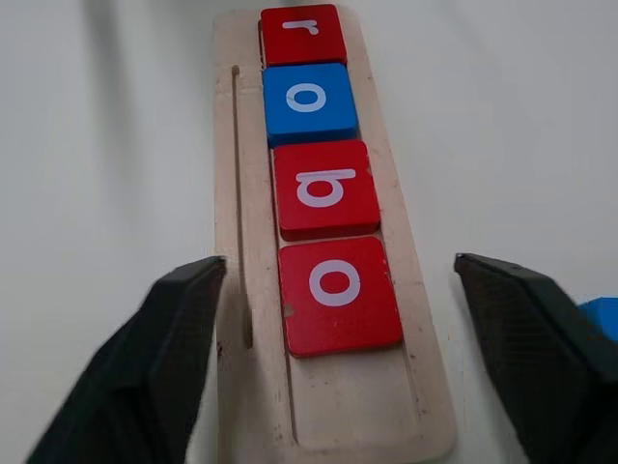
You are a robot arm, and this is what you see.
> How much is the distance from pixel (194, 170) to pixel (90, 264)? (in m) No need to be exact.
0.05
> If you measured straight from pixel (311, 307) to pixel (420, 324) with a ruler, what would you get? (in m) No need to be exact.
0.03
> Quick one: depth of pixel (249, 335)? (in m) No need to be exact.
0.10
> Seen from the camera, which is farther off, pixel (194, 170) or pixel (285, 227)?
pixel (194, 170)
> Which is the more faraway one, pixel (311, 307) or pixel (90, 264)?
pixel (90, 264)
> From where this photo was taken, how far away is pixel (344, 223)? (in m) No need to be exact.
0.11
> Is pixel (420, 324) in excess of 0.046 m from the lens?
yep
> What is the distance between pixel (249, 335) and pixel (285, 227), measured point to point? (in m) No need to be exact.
0.03
